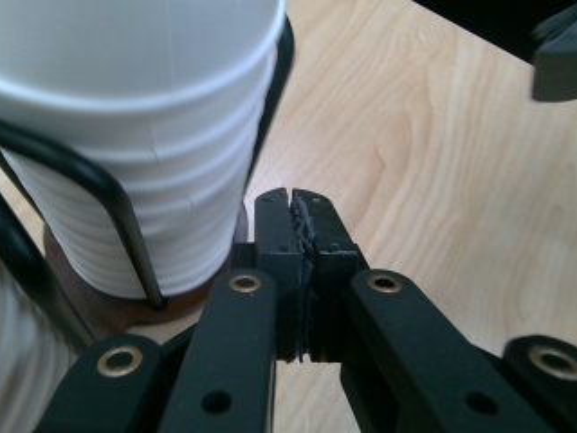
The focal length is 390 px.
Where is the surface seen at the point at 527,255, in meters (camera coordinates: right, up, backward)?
(0.156, -0.026, -0.273)

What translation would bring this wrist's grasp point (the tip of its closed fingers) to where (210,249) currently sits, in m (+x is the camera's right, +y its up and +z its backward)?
(-0.034, -0.013, -0.059)

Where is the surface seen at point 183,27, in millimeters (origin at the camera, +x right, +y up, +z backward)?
(-20, 36, -73)

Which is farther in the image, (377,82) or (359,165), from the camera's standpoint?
(377,82)

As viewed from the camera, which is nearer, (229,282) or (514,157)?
(229,282)

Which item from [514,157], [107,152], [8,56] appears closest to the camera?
[8,56]

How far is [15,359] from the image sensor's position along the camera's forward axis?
0.275ft

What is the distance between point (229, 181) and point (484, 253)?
20.0 centimetres

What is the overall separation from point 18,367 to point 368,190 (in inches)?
8.76

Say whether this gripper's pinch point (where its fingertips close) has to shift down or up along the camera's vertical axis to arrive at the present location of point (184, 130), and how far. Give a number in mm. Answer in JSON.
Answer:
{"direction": "up", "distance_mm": 23}

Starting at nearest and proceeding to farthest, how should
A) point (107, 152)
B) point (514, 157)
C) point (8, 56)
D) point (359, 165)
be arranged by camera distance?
1. point (8, 56)
2. point (107, 152)
3. point (359, 165)
4. point (514, 157)

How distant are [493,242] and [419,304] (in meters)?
0.232

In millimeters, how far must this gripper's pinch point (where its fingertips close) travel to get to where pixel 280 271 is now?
34

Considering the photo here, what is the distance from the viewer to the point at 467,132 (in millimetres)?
320

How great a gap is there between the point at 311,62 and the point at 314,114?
0.057 metres

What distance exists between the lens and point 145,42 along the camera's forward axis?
0.232 feet

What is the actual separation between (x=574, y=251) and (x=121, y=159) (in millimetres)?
305

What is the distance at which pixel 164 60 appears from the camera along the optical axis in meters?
0.076

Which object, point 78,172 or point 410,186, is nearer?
point 78,172

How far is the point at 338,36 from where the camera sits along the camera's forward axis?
344 millimetres

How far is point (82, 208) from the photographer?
10.9 centimetres

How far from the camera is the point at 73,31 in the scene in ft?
0.213

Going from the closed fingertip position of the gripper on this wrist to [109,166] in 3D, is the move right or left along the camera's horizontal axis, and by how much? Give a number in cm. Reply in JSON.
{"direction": "left", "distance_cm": 4.3}

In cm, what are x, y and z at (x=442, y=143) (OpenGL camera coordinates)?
(11.5, 5.5, -30.7)

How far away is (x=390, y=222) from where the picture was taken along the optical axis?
259 millimetres

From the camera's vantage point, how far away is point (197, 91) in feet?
0.281

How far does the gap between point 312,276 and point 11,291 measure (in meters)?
0.067
